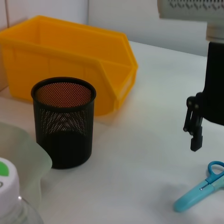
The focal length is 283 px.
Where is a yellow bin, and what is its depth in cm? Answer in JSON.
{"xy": [67, 56], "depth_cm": 44.4}
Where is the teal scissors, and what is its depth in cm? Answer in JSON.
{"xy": [207, 187], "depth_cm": 39.4}
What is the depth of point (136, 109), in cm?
54.9
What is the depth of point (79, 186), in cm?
37.8
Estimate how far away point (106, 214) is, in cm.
34.8
